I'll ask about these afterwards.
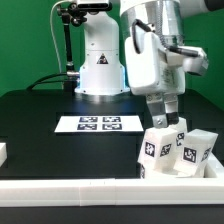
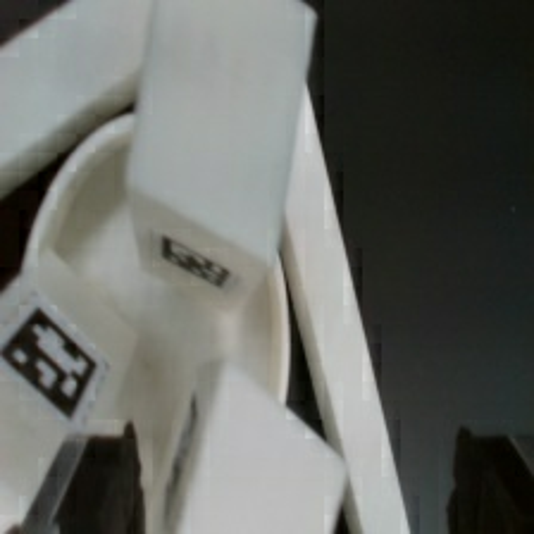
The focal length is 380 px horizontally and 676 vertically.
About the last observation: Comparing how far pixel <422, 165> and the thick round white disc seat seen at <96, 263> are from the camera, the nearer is the thick round white disc seat seen at <96, 263>.
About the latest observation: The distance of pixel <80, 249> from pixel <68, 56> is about 4 cm.
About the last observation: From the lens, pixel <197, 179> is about 8 cm away.
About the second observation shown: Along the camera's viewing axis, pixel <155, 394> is 16 cm out.
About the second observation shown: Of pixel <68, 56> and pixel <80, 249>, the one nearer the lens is pixel <68, 56>.
